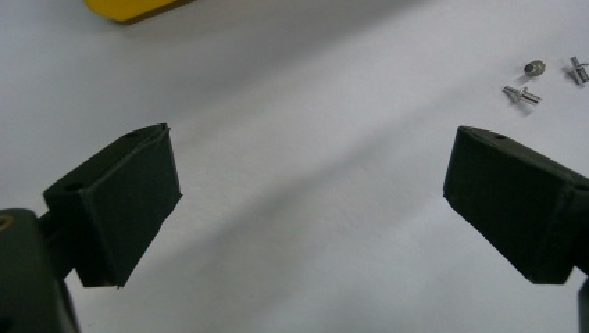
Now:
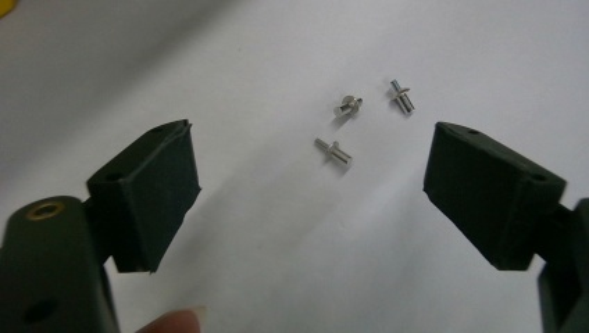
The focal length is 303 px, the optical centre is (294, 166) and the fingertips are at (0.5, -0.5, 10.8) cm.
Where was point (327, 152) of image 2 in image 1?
[517, 95]
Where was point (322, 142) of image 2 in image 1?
[512, 88]
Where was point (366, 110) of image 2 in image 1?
[545, 76]
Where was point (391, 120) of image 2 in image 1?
[566, 87]
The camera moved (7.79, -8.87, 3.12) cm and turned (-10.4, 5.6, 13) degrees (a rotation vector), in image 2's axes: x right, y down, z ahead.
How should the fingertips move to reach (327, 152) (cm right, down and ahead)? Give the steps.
Same point in image 1: (517, 95)
Lens distortion: small
Corrected for the turn = (517, 95) rotated by (10.4, -5.6, -13) degrees = (461, -6)
Shift in y = -6 − 152 = -158 px
Pixels from centre = -6 − 166 = -172 px
Depth = (focal length × move down − pixels from centre × move ahead) ÷ shift = (303 × (-8.87) − (-172) × 3.12) ÷ (-158) = (-2687.61 − (-536.64)) ÷ (-158) = -2150.97 ÷ (-158) = 13.6 cm
Right of the camera = (x − centre x) × depth ÷ focal length = (327 − 294) × 13.6 ÷ 303 = 1.5 cm
Down from the camera = (y − centre y) × depth ÷ focal length = (152 − 166) × 13.6 ÷ 303 = -0.6 cm
Offset = (right, down, depth) − fingertips = (1.5, -0.6, 13.6) − (0.5, -0.5, 10.8) = (1.0, -0.1, 2.8) cm
Between the fingers? no
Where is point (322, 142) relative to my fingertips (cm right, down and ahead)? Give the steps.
Same point in image 1: (512, 88)
Lens distortion: small
Corrected for the turn = (512, 88) rotated by (10.4, -5.6, -13) degrees = (456, -13)
Shift in y = -13 − 142 = -155 px
Pixels from centre = -13 − 166 = -179 px
Depth = (focal length × move down − pixels from centre × move ahead) ÷ shift = (303 × (-8.87) − (-179) × 3.12) ÷ (-155) = (-2687.61 − (-558.48)) ÷ (-155) = -2129.13 ÷ (-155) = 13.7 cm
Right of the camera = (x − centre x) × depth ÷ focal length = (322 − 294) × 13.7 ÷ 303 = 1.3 cm
Down from the camera = (y − centre y) × depth ÷ focal length = (142 − 166) × 13.7 ÷ 303 = -1.1 cm
Offset = (right, down, depth) − fingertips = (1.3, -1.1, 13.7) − (0.5, -0.5, 10.8) = (0.8, -0.6, 2.9) cm
Between the fingers? no
